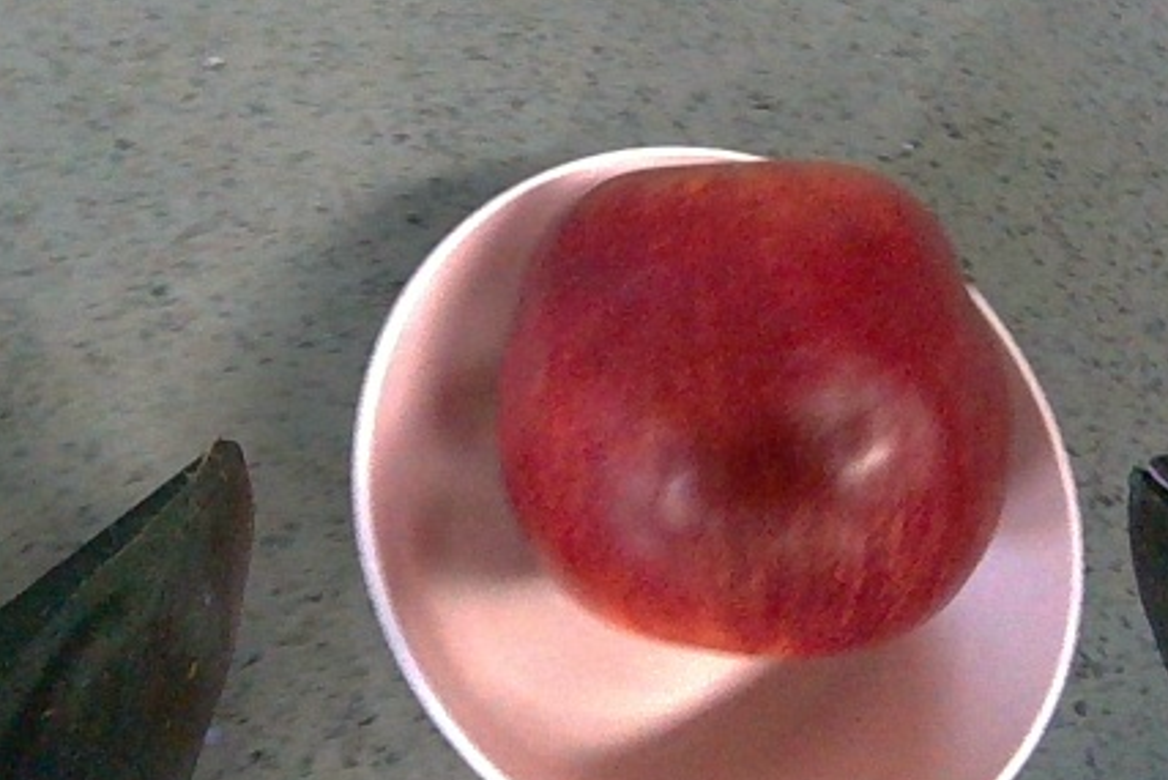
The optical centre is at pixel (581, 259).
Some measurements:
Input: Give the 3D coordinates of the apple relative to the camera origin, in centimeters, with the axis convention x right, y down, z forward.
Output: (2.2, 2.0, 14.0)
